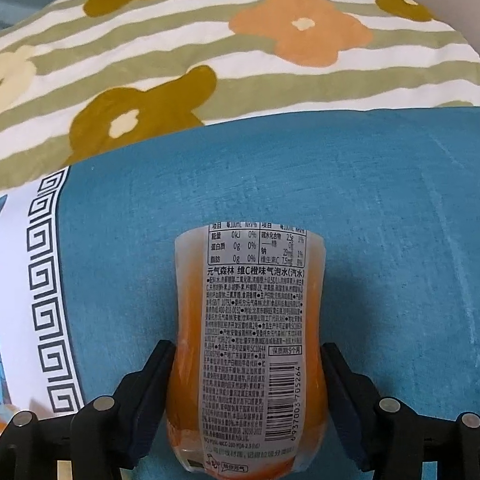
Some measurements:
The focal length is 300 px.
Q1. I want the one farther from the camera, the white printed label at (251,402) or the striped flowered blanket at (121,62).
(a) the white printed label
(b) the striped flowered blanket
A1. b

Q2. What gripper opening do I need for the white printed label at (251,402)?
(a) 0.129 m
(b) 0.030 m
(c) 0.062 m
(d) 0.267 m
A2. b

